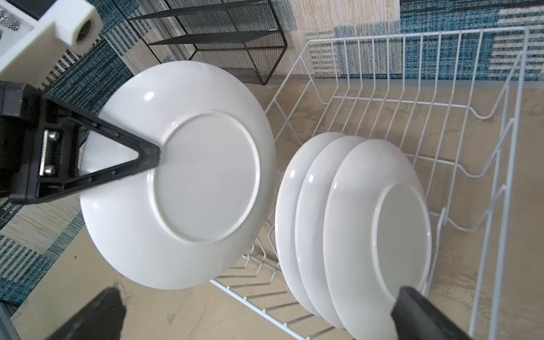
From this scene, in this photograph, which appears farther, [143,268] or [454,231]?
[454,231]

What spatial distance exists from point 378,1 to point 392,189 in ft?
1.248

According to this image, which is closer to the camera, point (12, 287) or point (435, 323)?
point (435, 323)

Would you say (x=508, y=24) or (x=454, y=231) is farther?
(x=508, y=24)

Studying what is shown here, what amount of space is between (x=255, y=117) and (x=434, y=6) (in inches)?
16.06

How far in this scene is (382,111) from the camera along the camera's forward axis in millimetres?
541

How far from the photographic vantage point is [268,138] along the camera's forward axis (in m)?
0.284

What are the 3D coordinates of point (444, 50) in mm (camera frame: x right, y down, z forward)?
(315, -206, 513)

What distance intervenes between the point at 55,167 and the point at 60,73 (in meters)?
0.610

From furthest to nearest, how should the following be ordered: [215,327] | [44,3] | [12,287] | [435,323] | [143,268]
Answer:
[12,287] → [215,327] → [143,268] → [44,3] → [435,323]

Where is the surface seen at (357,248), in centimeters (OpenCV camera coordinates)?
(7.5, 6.5, 26.1)

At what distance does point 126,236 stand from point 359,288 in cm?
20.0

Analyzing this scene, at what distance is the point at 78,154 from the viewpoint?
0.644ft

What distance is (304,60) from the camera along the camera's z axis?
0.673 meters

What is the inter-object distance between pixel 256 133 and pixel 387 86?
40.5 centimetres

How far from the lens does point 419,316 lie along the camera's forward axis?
0.284ft

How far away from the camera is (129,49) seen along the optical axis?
74.1cm

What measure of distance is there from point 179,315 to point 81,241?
1.173ft

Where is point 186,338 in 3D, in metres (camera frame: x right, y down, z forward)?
(-0.126, 0.229, 0.427)

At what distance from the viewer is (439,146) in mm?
456

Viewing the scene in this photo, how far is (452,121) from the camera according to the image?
47.6 centimetres

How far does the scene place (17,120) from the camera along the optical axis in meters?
0.155

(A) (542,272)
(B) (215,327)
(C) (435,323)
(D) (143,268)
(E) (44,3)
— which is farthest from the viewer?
(B) (215,327)
